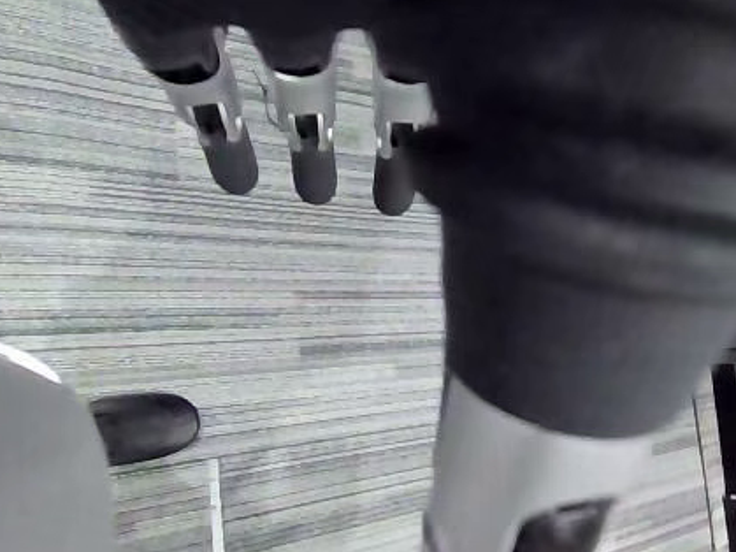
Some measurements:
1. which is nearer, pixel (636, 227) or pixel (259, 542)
pixel (636, 227)
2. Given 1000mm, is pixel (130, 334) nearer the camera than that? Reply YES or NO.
YES
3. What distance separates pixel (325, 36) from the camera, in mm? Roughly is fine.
75mm
